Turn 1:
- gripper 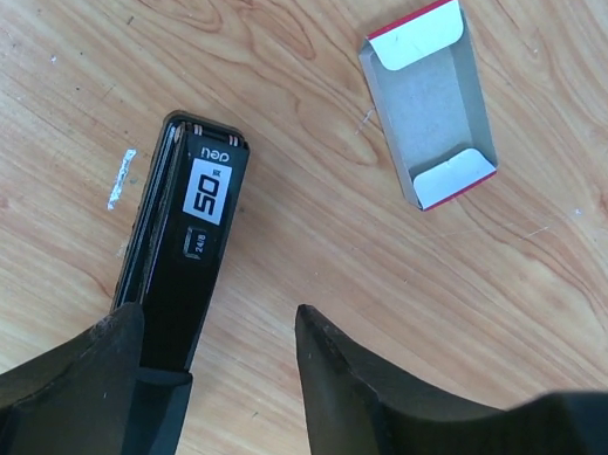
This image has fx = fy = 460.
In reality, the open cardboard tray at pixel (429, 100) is 43 millimeters wide.
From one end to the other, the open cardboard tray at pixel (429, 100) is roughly 75 millimeters.
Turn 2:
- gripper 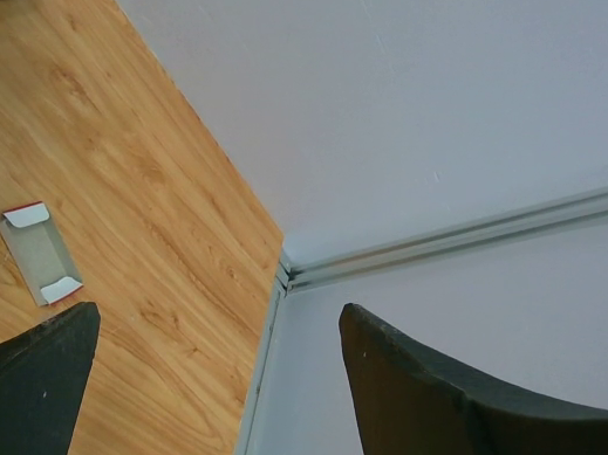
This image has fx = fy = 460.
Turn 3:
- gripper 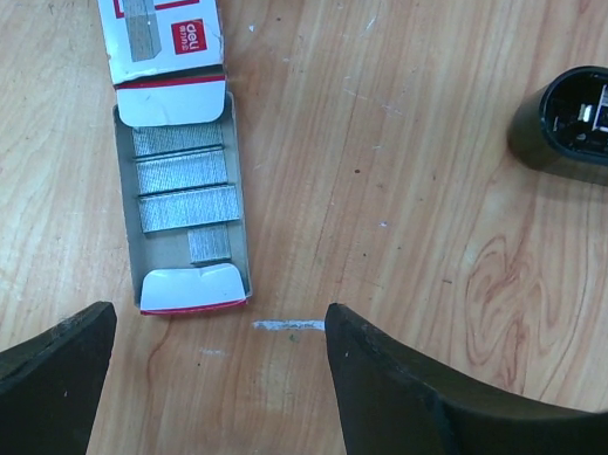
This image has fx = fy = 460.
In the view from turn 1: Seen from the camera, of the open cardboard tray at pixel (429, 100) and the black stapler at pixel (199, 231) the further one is the open cardboard tray.
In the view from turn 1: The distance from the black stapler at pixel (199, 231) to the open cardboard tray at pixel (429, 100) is 112 millimeters.
